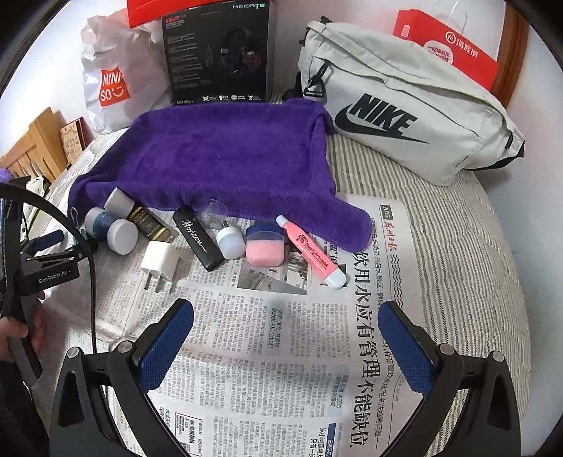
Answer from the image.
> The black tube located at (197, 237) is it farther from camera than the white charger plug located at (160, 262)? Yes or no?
yes
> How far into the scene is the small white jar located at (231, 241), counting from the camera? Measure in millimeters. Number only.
183
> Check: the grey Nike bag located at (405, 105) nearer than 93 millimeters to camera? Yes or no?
no
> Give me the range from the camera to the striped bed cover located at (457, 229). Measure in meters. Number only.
0.24
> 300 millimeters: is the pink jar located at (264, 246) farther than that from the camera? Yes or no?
no
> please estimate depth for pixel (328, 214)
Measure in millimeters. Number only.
192
